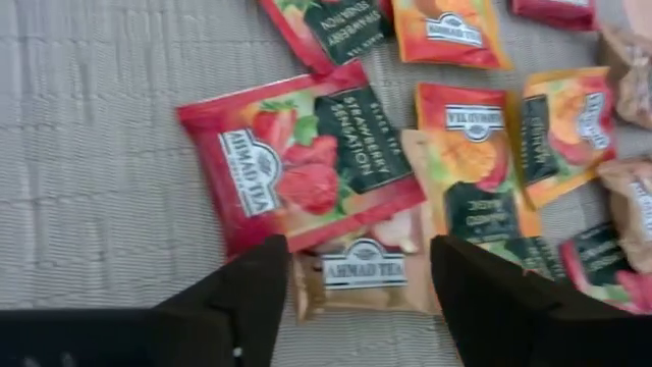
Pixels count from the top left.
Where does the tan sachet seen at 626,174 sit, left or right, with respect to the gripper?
right

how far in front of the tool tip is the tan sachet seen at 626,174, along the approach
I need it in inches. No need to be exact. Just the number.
3

